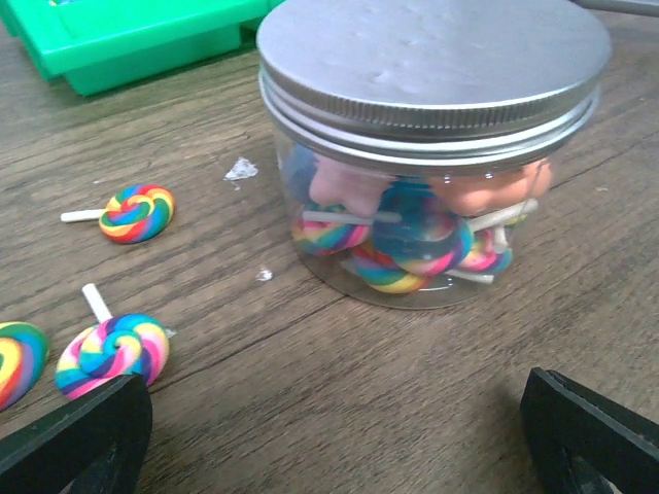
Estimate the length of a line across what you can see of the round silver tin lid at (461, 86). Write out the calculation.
True size ≈ 7.1 cm
Edges: (261, 86), (597, 86)
Size in the image = 597 - 261 = 336 px
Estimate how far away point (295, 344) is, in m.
0.113
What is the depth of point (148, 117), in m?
0.200
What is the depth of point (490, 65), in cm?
8.0
